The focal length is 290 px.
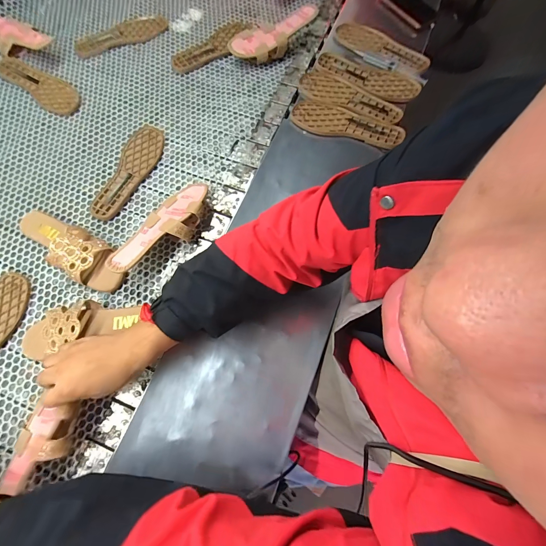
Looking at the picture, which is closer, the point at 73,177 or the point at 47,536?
the point at 47,536

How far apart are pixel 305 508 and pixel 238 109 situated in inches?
35.41

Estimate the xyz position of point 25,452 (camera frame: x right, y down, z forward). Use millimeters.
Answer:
(-366, 265, 397)

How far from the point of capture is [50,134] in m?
0.63

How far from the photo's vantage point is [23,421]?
1.451ft

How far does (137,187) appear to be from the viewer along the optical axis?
1.972ft

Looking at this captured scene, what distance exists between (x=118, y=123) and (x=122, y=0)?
49.2cm

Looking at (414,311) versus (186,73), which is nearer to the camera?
(414,311)

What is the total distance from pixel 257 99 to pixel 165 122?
225 millimetres

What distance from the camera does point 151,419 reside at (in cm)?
42.8

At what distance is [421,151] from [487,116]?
0.05 meters

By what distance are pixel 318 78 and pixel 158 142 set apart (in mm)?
389

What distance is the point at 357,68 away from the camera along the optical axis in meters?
0.68

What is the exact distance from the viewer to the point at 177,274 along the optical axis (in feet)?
1.37

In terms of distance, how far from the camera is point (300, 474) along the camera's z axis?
55.5cm

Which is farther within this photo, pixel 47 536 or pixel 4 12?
pixel 4 12

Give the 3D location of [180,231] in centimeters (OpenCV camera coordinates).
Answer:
(-17.4, -7.7, 52.2)

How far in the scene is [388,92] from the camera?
0.67 metres

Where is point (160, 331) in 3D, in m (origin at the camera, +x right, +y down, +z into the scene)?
(-0.160, 0.083, 0.393)

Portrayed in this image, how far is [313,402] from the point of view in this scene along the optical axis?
1.644 ft

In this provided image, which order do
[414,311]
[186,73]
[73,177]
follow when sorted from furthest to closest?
[186,73] → [73,177] → [414,311]

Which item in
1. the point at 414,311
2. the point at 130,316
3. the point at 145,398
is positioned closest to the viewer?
the point at 414,311

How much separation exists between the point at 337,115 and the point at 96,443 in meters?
0.78
